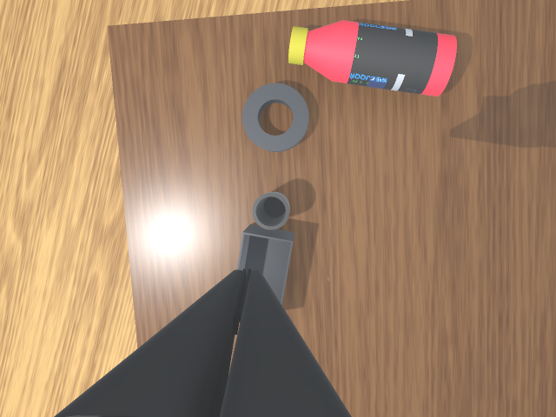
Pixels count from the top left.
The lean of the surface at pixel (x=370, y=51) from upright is 82 degrees.
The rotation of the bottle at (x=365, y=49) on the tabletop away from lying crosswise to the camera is 9 degrees.
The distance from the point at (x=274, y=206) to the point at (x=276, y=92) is 0.105 m.
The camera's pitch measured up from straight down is 7 degrees.
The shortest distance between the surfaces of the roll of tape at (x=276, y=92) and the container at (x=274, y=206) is 0.037 m.
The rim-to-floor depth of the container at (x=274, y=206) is 0.044 m.
